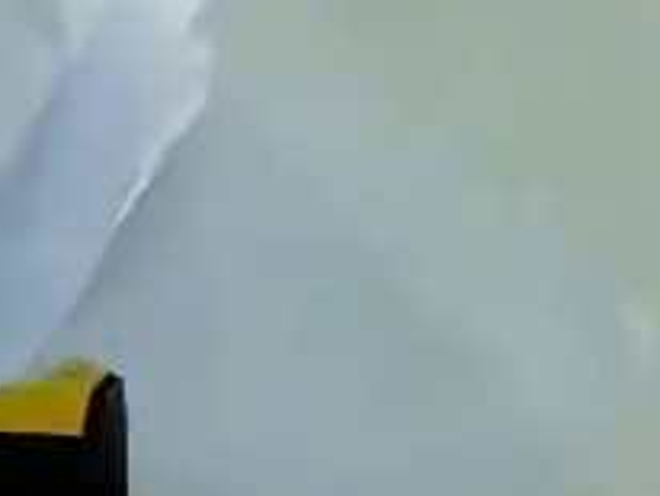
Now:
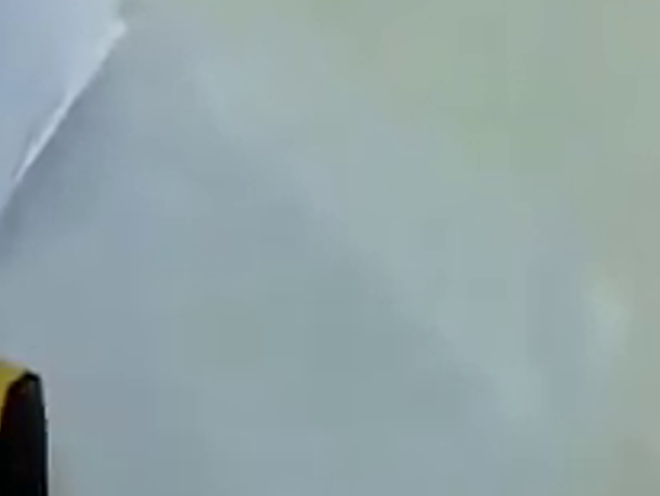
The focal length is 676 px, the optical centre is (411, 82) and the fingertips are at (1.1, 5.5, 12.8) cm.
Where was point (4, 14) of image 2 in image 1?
[98, 84]
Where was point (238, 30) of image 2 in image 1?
[305, 79]
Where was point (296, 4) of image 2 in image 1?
[355, 51]
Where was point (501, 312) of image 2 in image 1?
[540, 333]
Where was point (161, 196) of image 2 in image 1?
[244, 236]
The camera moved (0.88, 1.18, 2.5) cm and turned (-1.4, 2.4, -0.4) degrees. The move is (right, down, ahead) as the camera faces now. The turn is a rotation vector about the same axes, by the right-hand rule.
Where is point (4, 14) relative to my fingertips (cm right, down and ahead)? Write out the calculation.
Match in image 1: (98, 84)
Lens distortion: too large to triangulate
Depth by eye ≈ 15.6 cm
Right of the camera ≈ -10.8 cm
Down from the camera ≈ -1.8 cm
From the fingertips = (right, down, depth) − fingertips = (-10.8, -1.8, 15.6) − (1.1, 5.5, 12.8) = (-11.9, -7.3, 2.8) cm
Between the fingers? no
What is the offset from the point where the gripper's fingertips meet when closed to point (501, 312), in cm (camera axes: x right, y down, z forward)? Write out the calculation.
Match in image 1: (540, 333)
Lens distortion: too large to triangulate
Depth by eye ≈ 16.9 cm
Right of the camera ≈ 2.4 cm
Down from the camera ≈ 6.0 cm
From the fingertips = (right, down, depth) − fingertips = (2.4, 6.0, 16.9) − (1.1, 5.5, 12.8) = (1.3, 0.5, 4.1) cm
Between the fingers? no
